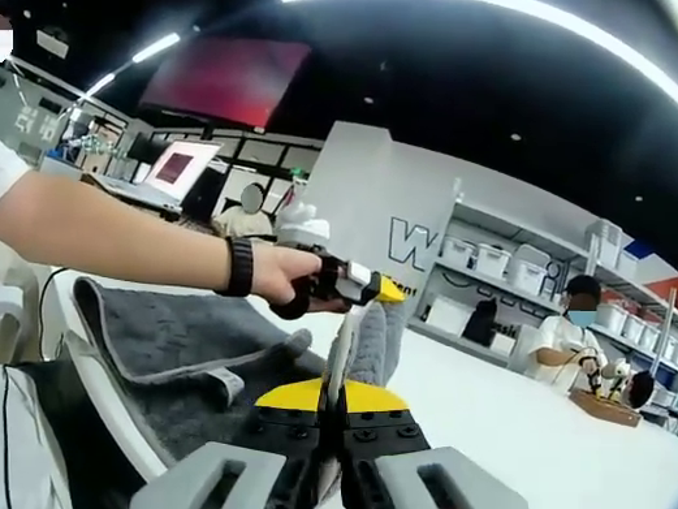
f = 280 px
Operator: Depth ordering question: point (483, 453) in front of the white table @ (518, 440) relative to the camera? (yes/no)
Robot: yes
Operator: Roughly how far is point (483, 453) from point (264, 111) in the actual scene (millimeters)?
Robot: about 905 mm
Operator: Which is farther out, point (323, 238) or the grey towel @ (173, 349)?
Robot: point (323, 238)
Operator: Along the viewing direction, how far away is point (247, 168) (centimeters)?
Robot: about 439.8 cm
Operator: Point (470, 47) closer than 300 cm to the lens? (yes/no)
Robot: yes
